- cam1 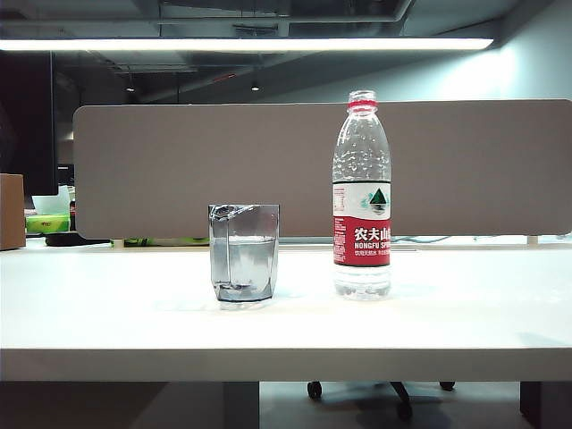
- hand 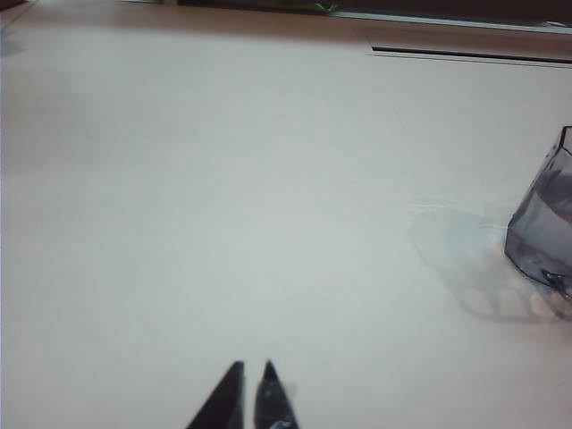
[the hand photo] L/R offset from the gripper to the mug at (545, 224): Right by 184 millimetres.
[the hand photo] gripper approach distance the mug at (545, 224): 184 millimetres.
